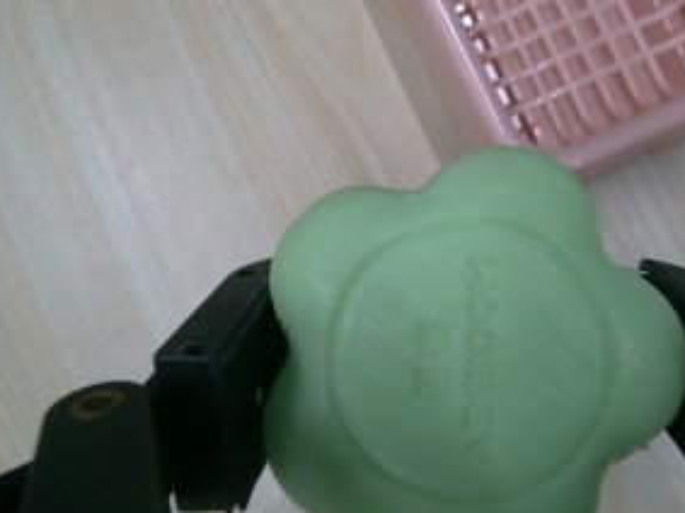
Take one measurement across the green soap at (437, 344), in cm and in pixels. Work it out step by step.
Real size ≈ 5.6 cm
Edges: (291, 344), (683, 344)
Size in the image = 683 − 291 = 392 px
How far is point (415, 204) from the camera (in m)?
0.07
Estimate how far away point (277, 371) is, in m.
0.08
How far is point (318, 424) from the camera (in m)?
0.07
